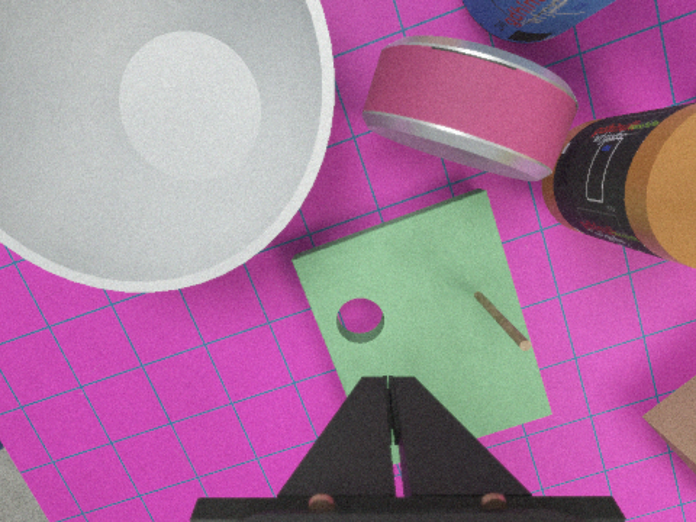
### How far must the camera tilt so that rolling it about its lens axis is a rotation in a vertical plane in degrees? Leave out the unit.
77

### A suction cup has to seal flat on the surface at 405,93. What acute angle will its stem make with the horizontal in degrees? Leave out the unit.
47

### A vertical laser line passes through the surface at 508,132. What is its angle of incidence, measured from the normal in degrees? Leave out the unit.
11

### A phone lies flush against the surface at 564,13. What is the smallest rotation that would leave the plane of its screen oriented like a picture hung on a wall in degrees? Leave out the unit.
0

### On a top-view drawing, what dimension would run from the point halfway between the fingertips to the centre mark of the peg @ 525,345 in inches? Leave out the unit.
2

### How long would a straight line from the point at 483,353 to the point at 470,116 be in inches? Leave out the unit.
6

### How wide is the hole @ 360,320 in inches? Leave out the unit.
1

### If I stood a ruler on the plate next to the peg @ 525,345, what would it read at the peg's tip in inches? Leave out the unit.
3

